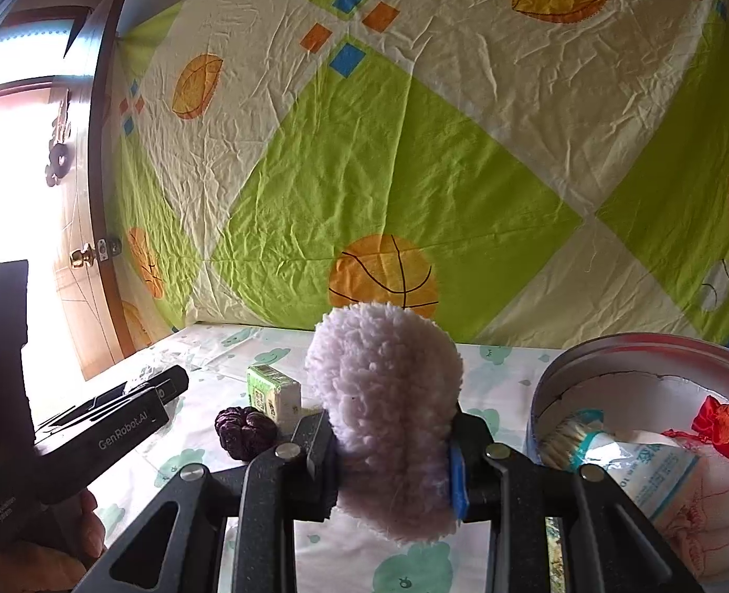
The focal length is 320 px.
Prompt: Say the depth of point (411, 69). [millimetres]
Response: 295 millimetres.

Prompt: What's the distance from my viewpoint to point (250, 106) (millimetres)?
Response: 388 millimetres.

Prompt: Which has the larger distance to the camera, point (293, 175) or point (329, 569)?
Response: Point (293, 175).

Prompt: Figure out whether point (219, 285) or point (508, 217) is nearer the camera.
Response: Point (508, 217).

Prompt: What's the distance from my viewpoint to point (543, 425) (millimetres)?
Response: 219 millimetres.

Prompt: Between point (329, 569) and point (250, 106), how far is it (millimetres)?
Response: 521 millimetres.

